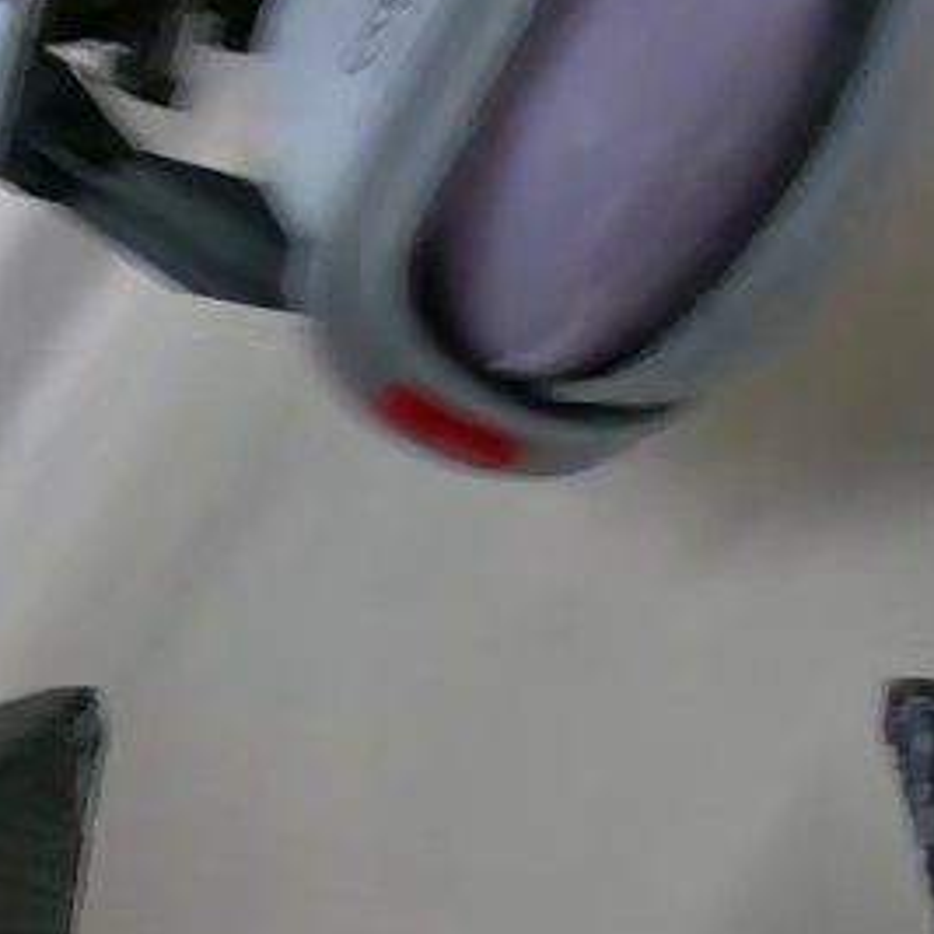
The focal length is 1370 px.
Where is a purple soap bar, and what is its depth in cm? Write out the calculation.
Location: (627, 155)
Edges: (522, 50), (783, 185)
Span in pixels = √((783 − 522)² + (185 − 50)²) = 294 px
True span ≈ 2.7 cm
Distance from the camera = focal length × true span / span in pixels = 1370 × 2.7 / 294 = 12.6 cm
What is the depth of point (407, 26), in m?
0.13
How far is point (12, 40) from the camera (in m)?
0.18
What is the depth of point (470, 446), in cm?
13.8
